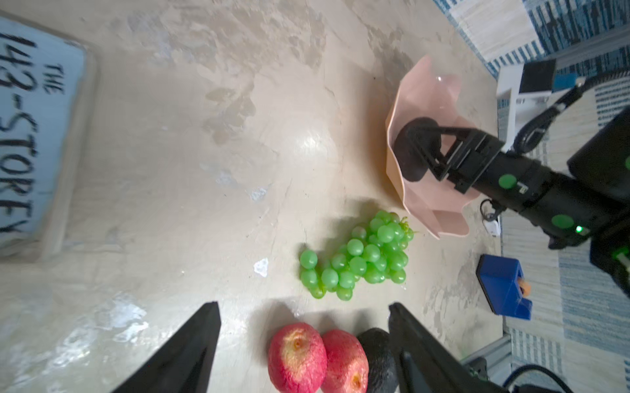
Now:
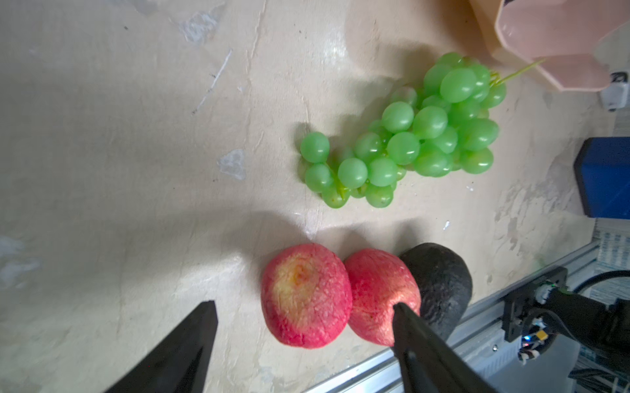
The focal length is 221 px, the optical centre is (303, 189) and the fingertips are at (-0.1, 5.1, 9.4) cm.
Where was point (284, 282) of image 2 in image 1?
[289, 347]
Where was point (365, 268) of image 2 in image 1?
[334, 343]
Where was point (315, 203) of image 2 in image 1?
[305, 294]
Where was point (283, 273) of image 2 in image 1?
[287, 341]
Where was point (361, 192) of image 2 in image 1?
[333, 289]
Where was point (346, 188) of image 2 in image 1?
[325, 286]
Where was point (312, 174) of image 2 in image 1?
[306, 276]
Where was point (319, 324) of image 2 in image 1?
[308, 377]
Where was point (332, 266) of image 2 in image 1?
[317, 338]
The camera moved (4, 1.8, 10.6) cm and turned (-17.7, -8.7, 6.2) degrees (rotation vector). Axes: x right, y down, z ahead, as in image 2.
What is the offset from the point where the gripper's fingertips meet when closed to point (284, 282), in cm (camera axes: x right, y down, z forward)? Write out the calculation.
Same point in image 1: (289, 347)
Lens distortion: small
Corrected for the turn = (289, 347) rotated by (17.7, 8.7, -6.2) degrees = (334, 260)
Disparity in x = 334 - 284 = 50 px
Pixels from centre = 334 - 303 = 31 px
Depth = (focal length * move right - pixels from centre * move ahead) / disparity = (221 * 4 - 31 * 10.6) / 50 = (884 - 328.6) / 50 = 555.4 / 50 = 11.1 cm
Right of the camera ~ -0.9 cm
Down from the camera ~ 4.4 cm
From the fingertips = (right, down, depth) - fingertips = (-0.9, 4.4, 11.1) - (-0.1, 5.1, 9.4) = (-0.8, -0.7, 1.7) cm
Between the fingers? no
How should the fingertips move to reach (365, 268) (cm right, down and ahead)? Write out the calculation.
Same point in image 1: (334, 343)
Lens distortion: small, but non-square pixels can throw off triangulation
Depth ~ 15.3 cm
Right of the camera ~ 4.3 cm
Down from the camera ~ 5.1 cm
From the fingertips = (right, down, depth) - fingertips = (4.3, 5.1, 15.3) - (-0.1, 5.1, 9.4) = (4.4, 0.0, 5.9) cm
Between the fingers? no
